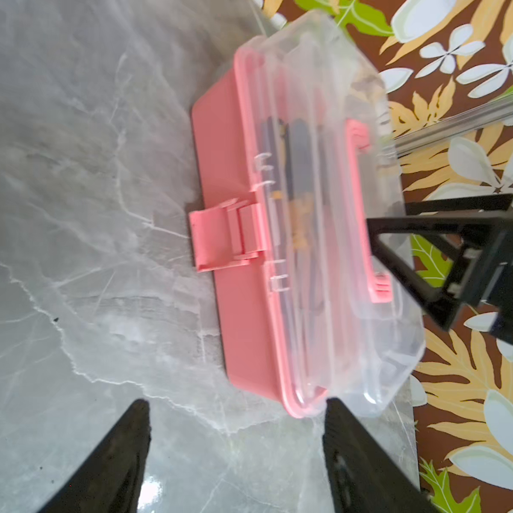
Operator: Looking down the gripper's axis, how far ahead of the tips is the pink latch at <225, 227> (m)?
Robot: 0.150 meters more.
